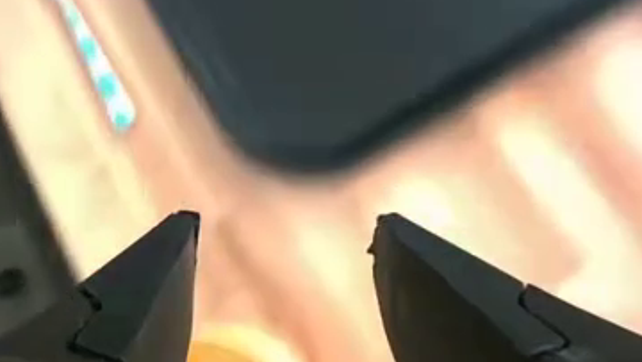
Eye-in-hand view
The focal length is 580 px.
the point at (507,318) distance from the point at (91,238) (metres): 0.37
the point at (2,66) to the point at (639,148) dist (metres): 0.44
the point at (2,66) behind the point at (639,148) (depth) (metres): 0.07
